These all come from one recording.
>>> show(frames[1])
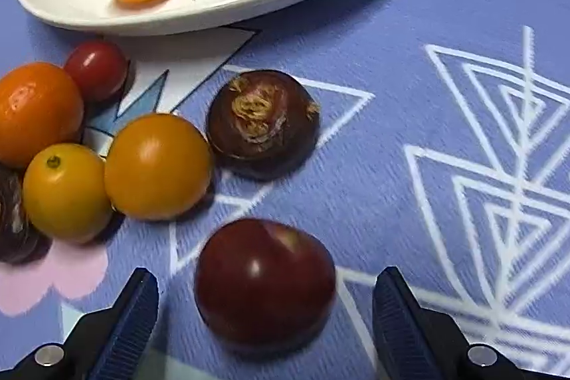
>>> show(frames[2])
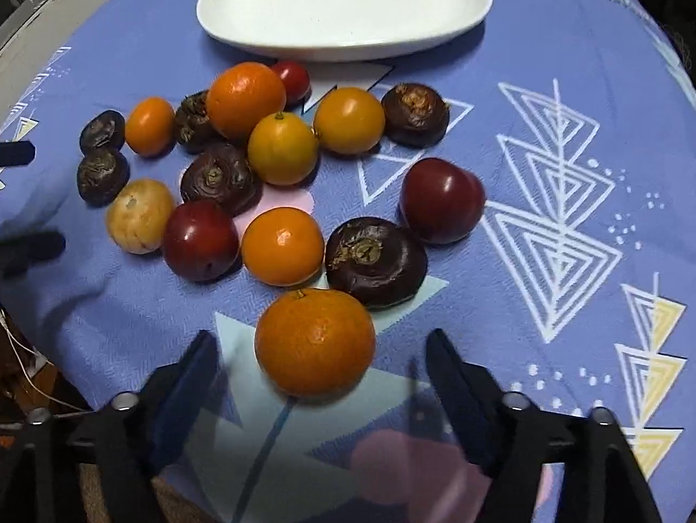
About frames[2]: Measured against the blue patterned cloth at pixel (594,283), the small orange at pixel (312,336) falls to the left in the image.
